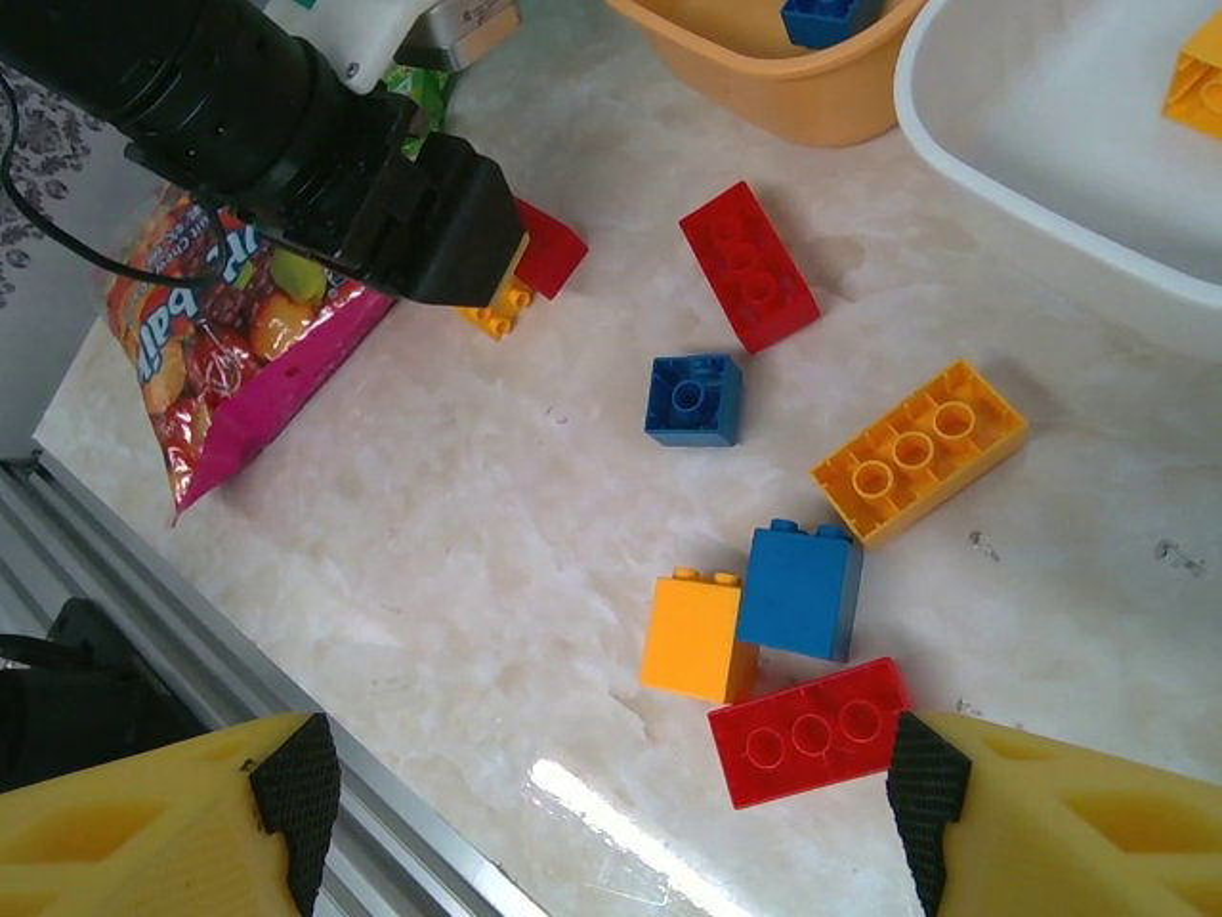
Would the blue lego seen at (804, 577) mostly fit inside a crop of the image's left half? no
Measuring x from the photo's centre, increasing to the left, is the yellow lego seen at (957, 428)'s horizontal error positive or negative? negative
If the image is covered over from the top downward, is the yellow lego seen at (957, 428) hidden before the red lego seen at (821, 734)? yes
